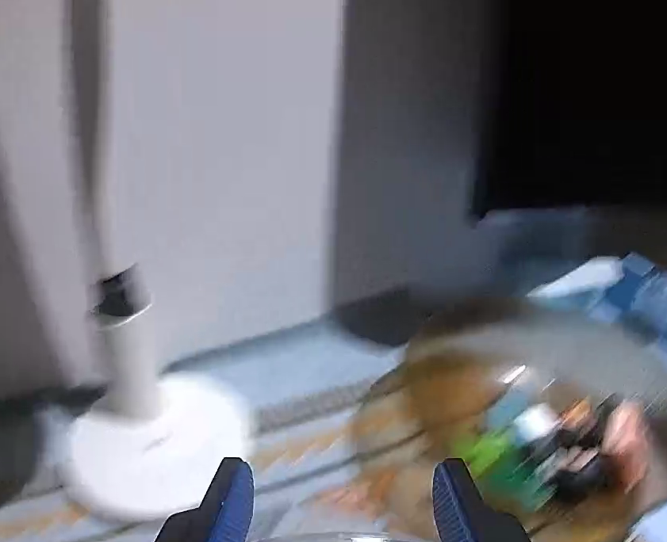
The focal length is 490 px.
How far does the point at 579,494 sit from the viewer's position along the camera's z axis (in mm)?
309

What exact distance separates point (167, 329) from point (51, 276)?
0.405ft

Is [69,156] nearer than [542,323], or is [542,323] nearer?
[69,156]

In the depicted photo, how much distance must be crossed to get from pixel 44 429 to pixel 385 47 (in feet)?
1.55

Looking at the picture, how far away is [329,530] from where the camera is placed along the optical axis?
309mm

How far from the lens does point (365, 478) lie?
0.36 metres

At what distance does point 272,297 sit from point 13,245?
0.25 m

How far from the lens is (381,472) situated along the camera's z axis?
36.0cm

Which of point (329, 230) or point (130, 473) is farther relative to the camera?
point (329, 230)

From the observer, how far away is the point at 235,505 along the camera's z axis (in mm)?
98

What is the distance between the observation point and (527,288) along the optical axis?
56.0 cm

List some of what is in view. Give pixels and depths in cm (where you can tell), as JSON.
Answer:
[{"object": "glass bowl", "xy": [661, 370]}, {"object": "white lamp", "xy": [114, 370], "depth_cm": 35.1}]

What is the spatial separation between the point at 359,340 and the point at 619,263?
397 mm

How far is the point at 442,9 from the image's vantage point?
1.413ft

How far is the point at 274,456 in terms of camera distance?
0.37 m

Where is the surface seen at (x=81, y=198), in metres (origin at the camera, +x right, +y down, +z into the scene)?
(-0.171, -0.055, 0.301)

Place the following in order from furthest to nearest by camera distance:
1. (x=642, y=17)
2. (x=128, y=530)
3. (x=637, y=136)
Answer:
(x=637, y=136), (x=642, y=17), (x=128, y=530)

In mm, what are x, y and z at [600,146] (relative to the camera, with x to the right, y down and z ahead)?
(277, -140, 448)
